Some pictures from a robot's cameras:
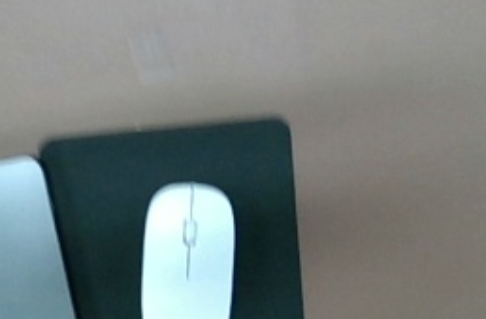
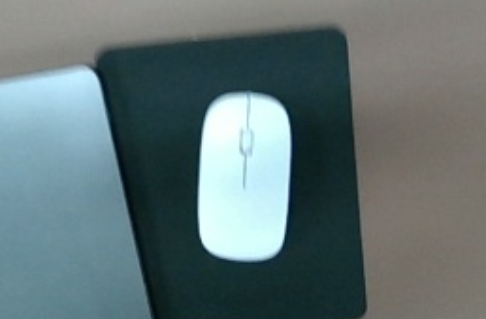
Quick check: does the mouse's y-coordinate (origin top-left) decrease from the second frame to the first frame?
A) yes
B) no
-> B
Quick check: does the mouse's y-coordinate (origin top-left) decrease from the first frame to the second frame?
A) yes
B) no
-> A
